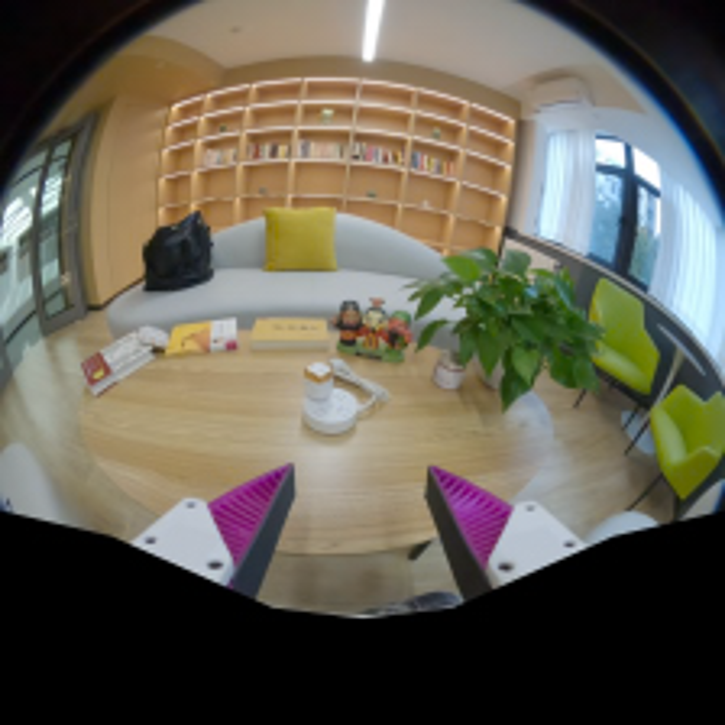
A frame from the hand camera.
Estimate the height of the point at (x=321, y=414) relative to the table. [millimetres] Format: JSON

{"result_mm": 31}

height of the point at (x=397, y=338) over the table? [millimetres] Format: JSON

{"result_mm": 63}

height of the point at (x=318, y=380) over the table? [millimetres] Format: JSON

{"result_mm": 81}

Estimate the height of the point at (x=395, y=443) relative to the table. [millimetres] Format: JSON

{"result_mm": 0}

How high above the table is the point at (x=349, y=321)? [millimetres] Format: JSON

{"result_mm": 81}

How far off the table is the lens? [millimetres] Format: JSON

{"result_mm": 373}

